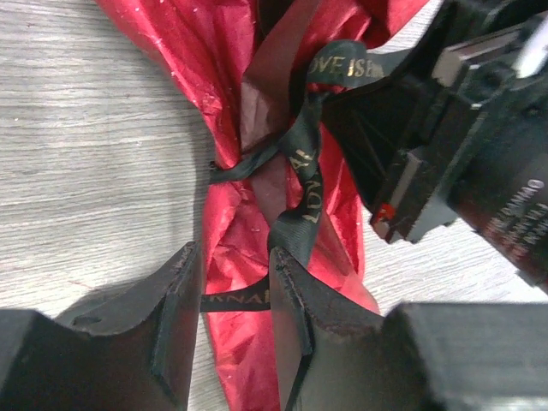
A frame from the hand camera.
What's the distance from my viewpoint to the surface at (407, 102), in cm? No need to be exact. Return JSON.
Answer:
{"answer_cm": 15}
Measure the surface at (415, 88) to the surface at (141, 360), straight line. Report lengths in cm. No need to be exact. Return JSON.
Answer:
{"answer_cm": 13}
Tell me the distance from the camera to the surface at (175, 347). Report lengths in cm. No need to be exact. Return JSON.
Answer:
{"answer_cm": 9}
